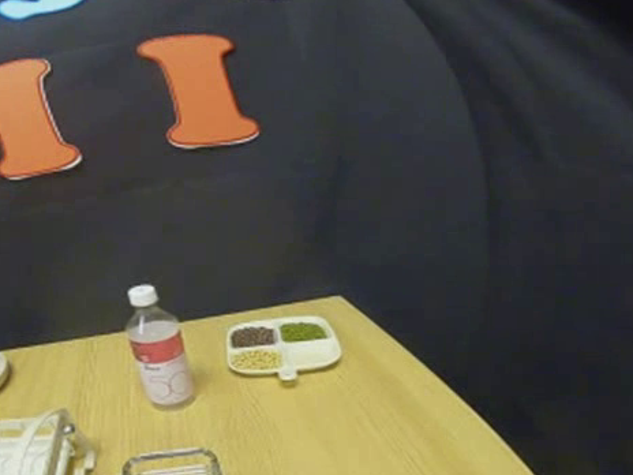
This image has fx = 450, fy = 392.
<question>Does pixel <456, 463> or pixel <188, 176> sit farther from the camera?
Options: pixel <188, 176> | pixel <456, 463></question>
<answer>pixel <188, 176></answer>
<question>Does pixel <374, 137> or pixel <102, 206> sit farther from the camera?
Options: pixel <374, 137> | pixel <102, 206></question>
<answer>pixel <374, 137></answer>
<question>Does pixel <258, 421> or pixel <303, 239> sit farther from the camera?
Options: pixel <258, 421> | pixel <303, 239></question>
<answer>pixel <303, 239></answer>
